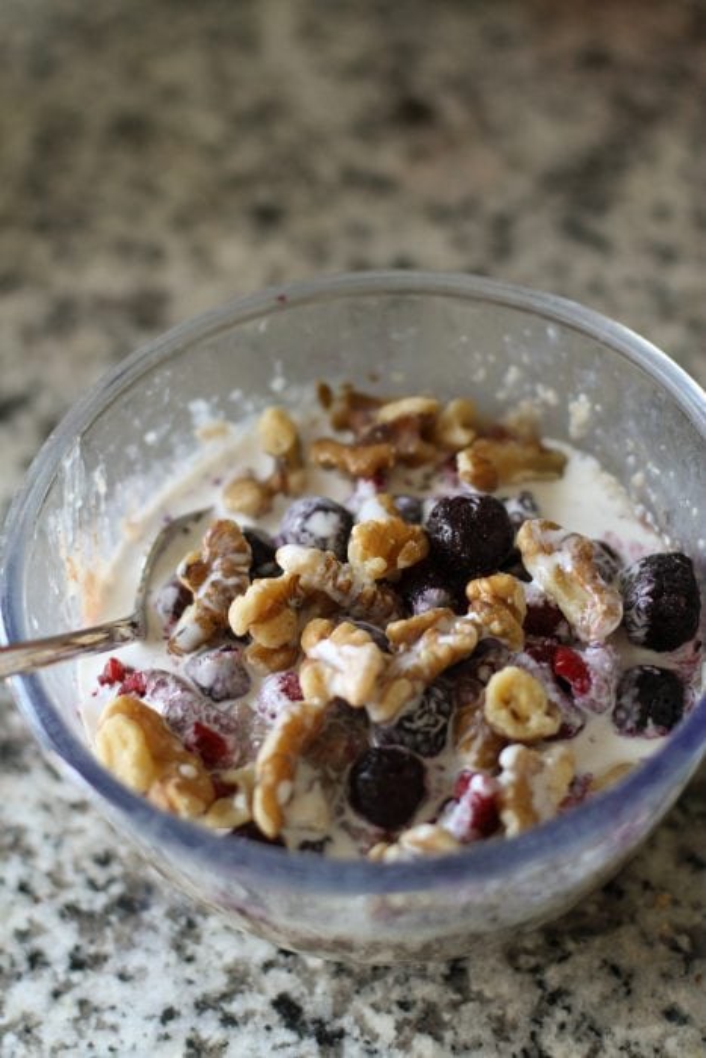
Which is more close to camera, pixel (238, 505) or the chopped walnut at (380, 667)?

The chopped walnut at (380, 667).

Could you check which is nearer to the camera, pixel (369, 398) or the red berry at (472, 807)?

The red berry at (472, 807).

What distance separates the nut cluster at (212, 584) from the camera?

About 393 mm.

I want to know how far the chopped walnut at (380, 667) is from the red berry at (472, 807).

About 29 mm.

